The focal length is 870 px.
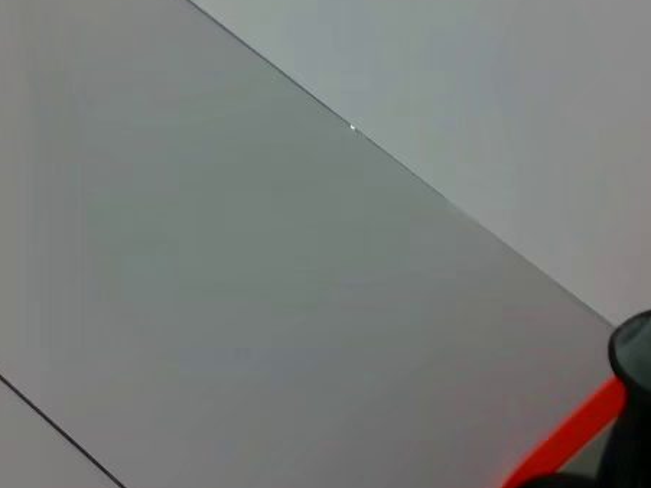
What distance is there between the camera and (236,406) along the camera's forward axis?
76.0 centimetres

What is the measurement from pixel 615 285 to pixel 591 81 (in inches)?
8.46

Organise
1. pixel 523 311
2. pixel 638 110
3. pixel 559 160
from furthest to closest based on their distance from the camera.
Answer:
pixel 523 311
pixel 559 160
pixel 638 110

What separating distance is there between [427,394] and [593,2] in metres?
0.362

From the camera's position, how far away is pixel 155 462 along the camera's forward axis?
2.425 ft

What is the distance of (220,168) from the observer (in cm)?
84.2

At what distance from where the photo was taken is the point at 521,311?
802mm

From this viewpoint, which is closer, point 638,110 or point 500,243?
point 638,110

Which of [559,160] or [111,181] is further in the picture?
[111,181]

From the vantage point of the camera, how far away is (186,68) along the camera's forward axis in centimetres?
88.3

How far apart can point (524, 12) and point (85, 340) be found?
18.04 inches

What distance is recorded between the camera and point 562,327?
2.620 feet

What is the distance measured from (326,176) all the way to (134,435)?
29.8cm

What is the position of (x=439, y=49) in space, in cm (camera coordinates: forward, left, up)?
(69.4, -9.0, 15.3)

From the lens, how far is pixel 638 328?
0.627 meters

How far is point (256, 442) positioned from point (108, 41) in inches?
17.18

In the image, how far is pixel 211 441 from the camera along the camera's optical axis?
0.748 m

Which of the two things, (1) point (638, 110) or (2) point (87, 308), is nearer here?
(1) point (638, 110)

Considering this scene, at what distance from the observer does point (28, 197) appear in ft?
2.696

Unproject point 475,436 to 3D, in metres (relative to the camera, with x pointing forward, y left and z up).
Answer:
(0.761, -0.128, -0.165)

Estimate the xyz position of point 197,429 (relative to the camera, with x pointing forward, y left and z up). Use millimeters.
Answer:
(751, 111, -160)

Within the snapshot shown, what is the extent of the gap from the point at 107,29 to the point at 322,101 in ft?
0.781

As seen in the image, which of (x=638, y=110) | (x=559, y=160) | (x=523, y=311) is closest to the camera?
(x=638, y=110)
